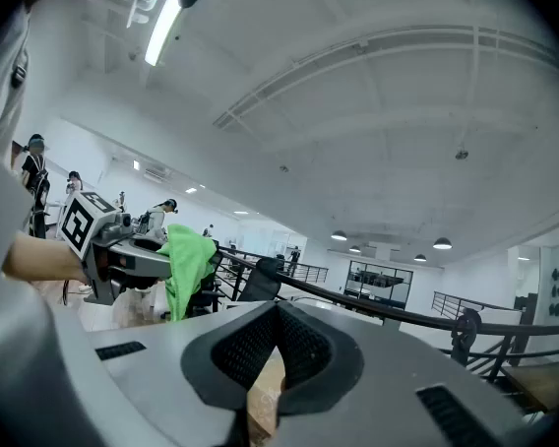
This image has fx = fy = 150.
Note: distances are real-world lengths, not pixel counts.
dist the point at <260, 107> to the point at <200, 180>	1.98 metres
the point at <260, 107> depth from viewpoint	2.45 metres
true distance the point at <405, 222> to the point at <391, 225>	0.70 metres
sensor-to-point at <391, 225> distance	5.12 metres
